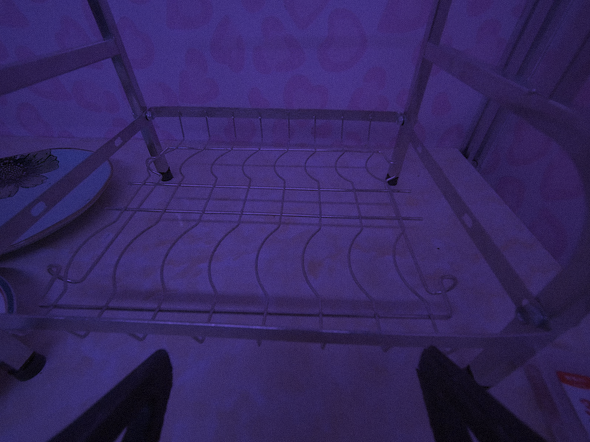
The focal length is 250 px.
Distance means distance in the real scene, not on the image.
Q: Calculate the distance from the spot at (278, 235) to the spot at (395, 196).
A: About 16.2 cm.
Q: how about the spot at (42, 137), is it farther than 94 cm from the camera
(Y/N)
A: N.
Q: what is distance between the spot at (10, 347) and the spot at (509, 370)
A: About 30.9 cm.
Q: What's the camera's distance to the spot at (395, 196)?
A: About 31.9 cm.
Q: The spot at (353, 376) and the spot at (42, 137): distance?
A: About 65.2 cm.
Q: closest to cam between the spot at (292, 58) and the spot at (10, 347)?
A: The spot at (10, 347).
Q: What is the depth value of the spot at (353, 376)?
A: About 17.3 cm.
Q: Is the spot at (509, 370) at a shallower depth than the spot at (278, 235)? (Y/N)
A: Y.
